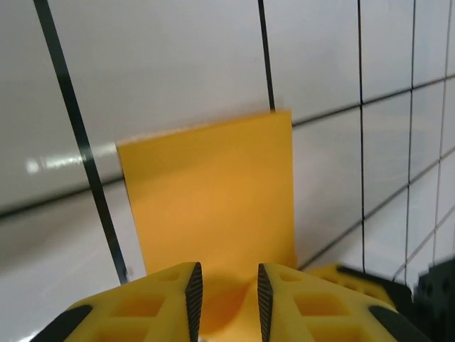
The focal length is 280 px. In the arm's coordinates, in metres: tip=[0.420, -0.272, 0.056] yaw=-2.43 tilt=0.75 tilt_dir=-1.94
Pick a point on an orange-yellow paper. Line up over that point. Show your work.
Orange-yellow paper: at (209, 188)
Going straight down, the gripper lands at: (167, 238)
Gap right in the picture ≈ 0.023 m
Gap up in the picture ≈ 0.020 m
Picture right, in the arm's axes = (cos(yaw), sin(yaw)) = (cos(-2.43), sin(-2.43)) = (-0.757, -0.653)
Picture up, in the arm's axes = (-sin(yaw), cos(yaw)) = (0.653, -0.757)
Move = gap right · picture right + gap up · picture up = 0.023 · (-0.757, -0.653) + 0.020 · (0.653, -0.757) = (-0.004, -0.030) m
Goal = tip + move = (0.420, -0.272) + (-0.004, -0.030) = (0.416, -0.302) m
Length of the move = √((-0.004)² + (-0.030)²) = 0.030 m
Lined up already (within 0.02 m)? 0.030 ≥ 0.02, so no
